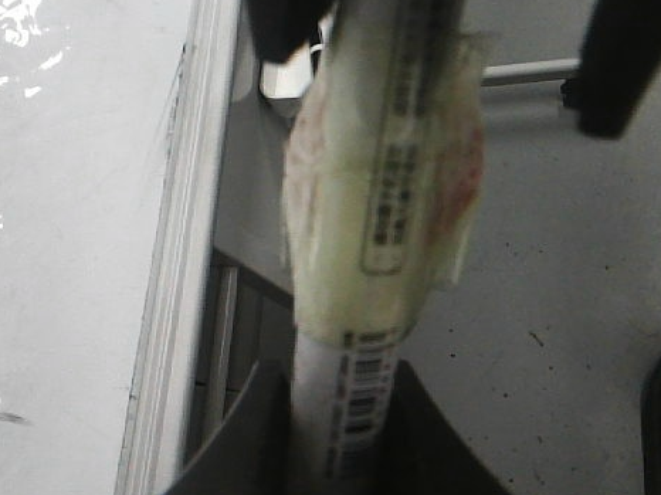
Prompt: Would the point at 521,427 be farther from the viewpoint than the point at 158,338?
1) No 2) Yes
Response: 2) Yes

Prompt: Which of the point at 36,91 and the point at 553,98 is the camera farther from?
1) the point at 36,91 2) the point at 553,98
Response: 2) the point at 553,98

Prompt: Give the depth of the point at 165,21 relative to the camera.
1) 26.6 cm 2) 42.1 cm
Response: 1) 26.6 cm

